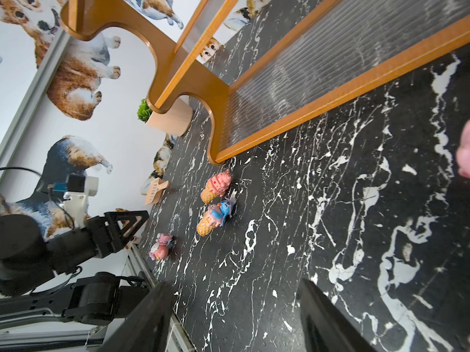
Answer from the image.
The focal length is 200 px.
Question: Please say distance from gripper finger tip until the pink-topped ice-cream cone at (215, 186). Measure in centimeters.
Answer: 26.5 centimeters

Question: Determine the axial distance between the fingertips and the blue-topped ice-cream cone at (214, 220). Measure in centimeters.
Answer: 19.9 centimeters

Question: do i go right to grab the blue-topped ice-cream cone at (214, 220)? Answer yes or no.
Answer: No

